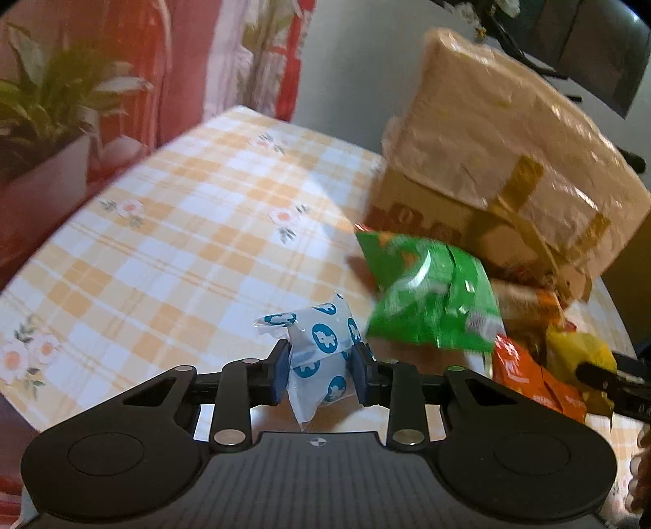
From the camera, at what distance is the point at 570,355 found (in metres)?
0.18

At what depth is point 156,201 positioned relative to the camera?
27.7cm

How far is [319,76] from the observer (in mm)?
998

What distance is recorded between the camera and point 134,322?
190 millimetres

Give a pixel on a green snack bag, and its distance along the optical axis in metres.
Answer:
[431,305], 0.186 metres

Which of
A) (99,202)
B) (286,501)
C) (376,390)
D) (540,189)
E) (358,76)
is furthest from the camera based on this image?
(358,76)

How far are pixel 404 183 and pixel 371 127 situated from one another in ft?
4.09

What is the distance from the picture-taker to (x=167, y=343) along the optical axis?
187 mm

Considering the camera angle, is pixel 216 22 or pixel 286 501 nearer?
pixel 286 501

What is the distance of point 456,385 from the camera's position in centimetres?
8.1

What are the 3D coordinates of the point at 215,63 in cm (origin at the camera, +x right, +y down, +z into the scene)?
(-17.5, -36.6, 41.2)

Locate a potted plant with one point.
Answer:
(49, 122)

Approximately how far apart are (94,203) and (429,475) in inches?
13.83

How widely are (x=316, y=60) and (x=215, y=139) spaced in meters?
0.83

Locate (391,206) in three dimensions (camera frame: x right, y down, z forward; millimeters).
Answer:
(72, -65, 283)

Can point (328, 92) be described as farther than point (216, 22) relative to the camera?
Yes

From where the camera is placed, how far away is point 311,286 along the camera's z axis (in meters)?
0.25

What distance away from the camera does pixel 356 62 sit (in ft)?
3.34

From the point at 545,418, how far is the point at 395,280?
0.535 feet

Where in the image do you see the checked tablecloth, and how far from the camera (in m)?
(183,252), 0.243 m
